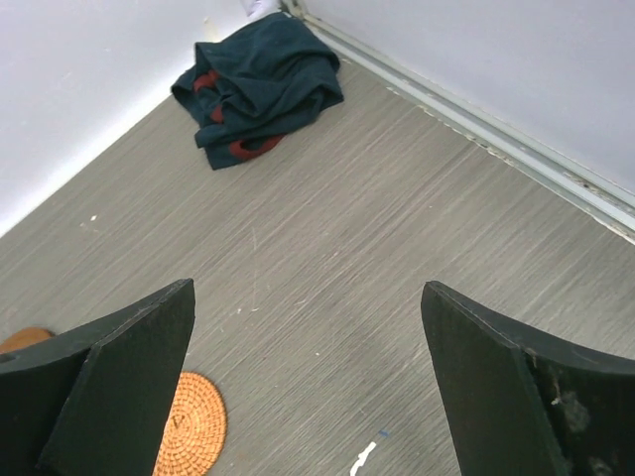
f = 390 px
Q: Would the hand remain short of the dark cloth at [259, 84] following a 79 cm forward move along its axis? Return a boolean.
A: False
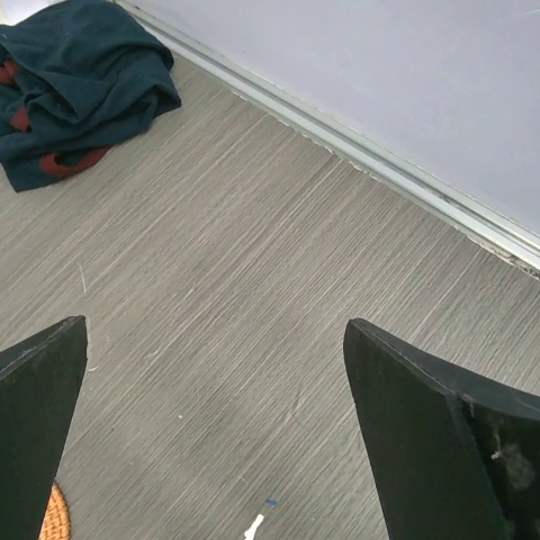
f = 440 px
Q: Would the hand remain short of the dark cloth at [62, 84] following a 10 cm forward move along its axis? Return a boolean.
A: True
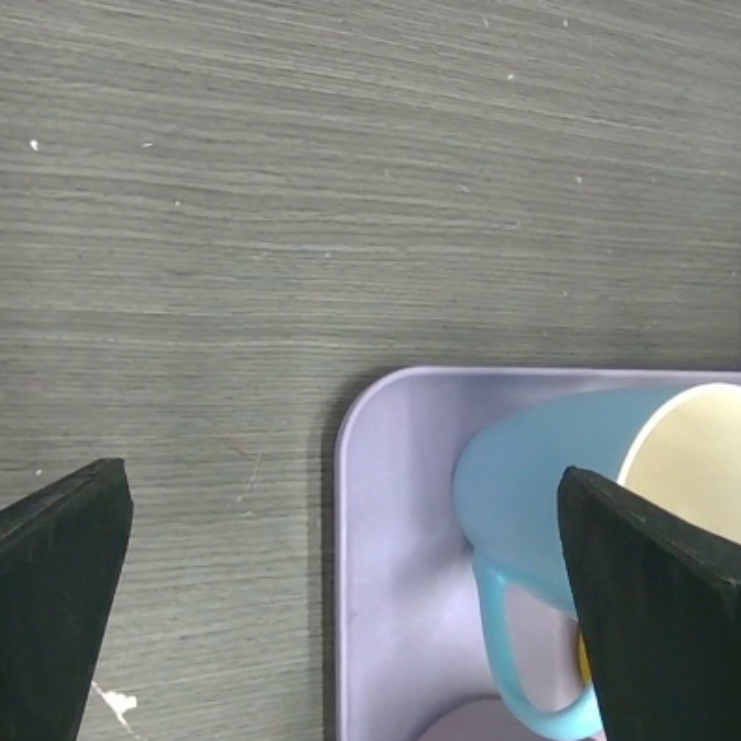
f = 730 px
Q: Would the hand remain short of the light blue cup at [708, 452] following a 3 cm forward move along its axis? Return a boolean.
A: True
